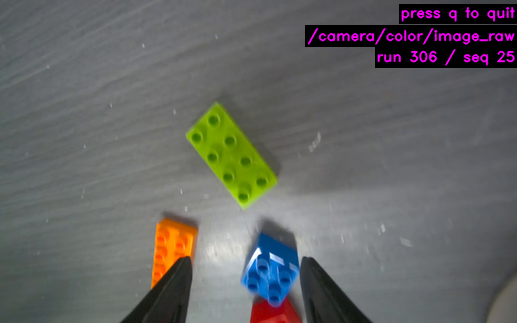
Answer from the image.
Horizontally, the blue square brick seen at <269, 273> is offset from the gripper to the right.
